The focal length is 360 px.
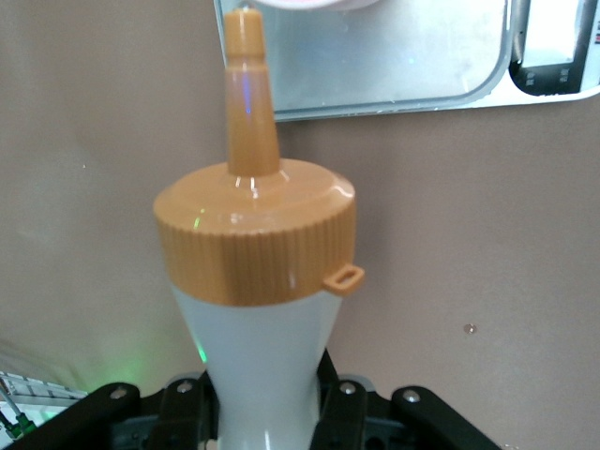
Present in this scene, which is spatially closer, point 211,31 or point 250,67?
point 250,67

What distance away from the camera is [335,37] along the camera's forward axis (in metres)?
0.18

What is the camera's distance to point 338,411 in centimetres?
10.2

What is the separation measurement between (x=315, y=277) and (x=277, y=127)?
170mm

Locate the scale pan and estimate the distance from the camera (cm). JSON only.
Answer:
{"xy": [402, 56], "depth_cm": 17.8}

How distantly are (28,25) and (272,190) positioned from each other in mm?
285

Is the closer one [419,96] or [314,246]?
[314,246]

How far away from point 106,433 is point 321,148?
19.6 cm

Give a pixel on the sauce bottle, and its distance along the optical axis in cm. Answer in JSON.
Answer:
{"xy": [254, 239], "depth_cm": 8.7}

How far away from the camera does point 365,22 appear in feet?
0.58

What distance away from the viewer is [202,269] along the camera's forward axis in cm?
8.4

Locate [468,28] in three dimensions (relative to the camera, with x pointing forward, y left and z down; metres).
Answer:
(0.166, -0.077, -0.092)

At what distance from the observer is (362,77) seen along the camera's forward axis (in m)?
0.19

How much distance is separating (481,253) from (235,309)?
0.676 feet

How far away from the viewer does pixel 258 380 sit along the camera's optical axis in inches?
4.00

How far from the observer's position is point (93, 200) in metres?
0.33

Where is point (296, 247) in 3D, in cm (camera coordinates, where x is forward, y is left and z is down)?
(10.0, 0.2, 0.6)

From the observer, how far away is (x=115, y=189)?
31.4 cm

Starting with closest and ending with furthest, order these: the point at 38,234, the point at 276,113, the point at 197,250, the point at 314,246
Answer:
1. the point at 197,250
2. the point at 314,246
3. the point at 276,113
4. the point at 38,234
